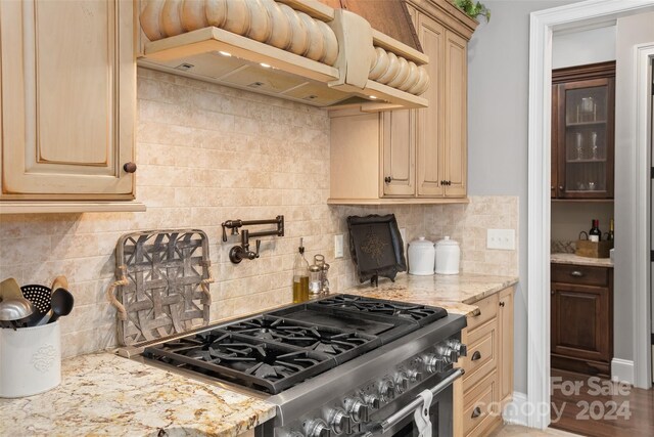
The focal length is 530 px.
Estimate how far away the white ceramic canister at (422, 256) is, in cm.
327.9
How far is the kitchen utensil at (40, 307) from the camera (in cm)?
143.7
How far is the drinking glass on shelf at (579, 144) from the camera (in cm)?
437.9
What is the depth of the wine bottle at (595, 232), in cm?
436.3
